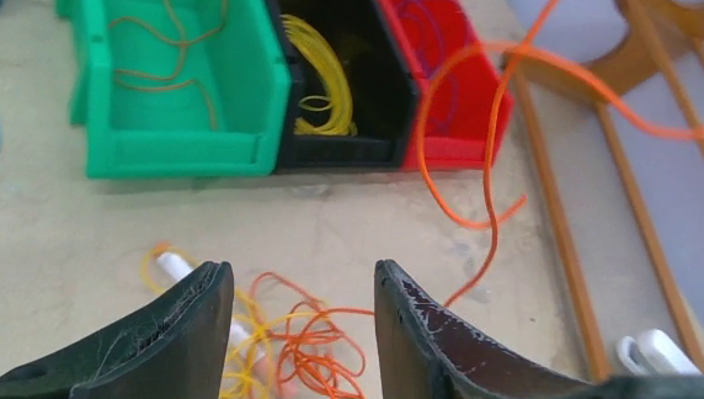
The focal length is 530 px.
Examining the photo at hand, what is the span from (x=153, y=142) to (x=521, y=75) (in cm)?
49.0

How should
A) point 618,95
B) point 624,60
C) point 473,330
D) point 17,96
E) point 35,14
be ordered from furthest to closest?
1. point 618,95
2. point 624,60
3. point 35,14
4. point 17,96
5. point 473,330

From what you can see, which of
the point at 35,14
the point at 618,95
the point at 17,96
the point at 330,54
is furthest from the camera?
the point at 618,95

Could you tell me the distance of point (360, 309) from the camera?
1.264 feet

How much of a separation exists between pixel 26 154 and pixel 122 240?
76 millimetres

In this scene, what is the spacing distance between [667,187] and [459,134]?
0.324 m

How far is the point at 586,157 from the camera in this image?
0.668 meters

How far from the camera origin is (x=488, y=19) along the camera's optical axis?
0.735 meters

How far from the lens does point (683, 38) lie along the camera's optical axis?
2.083 feet

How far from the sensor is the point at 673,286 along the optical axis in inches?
23.93

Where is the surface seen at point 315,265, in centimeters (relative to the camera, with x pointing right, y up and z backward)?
(-2.7, -4.7, -38.1)

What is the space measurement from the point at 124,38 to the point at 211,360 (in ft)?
1.077

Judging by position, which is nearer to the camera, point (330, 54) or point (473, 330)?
point (473, 330)

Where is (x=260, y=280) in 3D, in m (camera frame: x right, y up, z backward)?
(-0.061, -0.053, -0.351)

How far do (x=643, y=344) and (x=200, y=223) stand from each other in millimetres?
397

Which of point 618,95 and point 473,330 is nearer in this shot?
point 473,330

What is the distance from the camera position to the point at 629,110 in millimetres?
704

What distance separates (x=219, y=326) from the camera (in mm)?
127

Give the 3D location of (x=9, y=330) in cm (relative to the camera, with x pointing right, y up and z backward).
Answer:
(-17.3, -6.6, -25.9)

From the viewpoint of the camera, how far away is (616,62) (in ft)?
2.203

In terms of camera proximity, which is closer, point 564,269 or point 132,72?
point 132,72

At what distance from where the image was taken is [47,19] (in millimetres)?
351

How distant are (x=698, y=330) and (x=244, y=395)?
536 millimetres
